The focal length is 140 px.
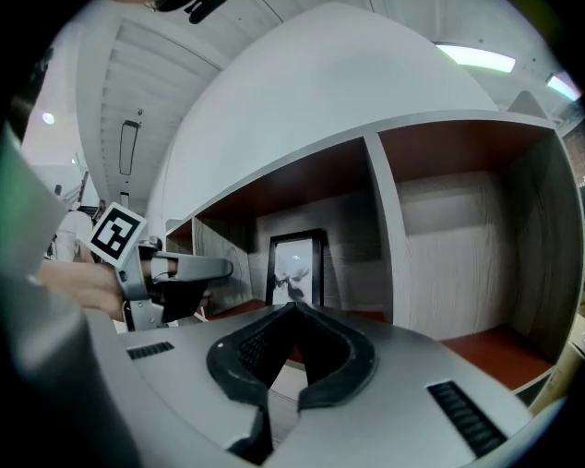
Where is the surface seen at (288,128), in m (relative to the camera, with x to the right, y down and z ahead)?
(-0.011, -0.260, 0.296)

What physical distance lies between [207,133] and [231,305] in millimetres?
813

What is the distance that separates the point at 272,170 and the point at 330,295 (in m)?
0.221

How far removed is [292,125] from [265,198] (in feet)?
0.741

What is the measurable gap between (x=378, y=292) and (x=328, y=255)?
4.11 inches

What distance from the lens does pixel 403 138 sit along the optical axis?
3.36 inches

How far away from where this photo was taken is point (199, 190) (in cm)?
53.7

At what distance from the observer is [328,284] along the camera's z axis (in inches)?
9.30

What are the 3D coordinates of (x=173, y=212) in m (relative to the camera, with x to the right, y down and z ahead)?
(-0.807, -0.143, 0.779)

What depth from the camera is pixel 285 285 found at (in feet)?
0.821

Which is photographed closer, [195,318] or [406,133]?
[406,133]

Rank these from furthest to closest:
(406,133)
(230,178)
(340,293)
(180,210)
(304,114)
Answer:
1. (180,210)
2. (230,178)
3. (304,114)
4. (340,293)
5. (406,133)

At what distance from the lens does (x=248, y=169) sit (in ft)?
1.188

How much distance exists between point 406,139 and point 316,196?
0.153 metres

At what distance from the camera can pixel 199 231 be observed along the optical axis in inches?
9.84

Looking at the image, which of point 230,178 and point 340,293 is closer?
point 340,293

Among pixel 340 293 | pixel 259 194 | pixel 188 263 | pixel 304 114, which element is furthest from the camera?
pixel 304 114

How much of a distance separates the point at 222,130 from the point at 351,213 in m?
0.622

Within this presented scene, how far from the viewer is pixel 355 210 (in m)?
0.215

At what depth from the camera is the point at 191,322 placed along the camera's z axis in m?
0.423

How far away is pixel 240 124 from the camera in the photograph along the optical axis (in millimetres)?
409

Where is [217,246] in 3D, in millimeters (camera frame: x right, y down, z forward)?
(-162, 26, 280)

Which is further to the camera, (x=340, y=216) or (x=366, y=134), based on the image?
(x=340, y=216)
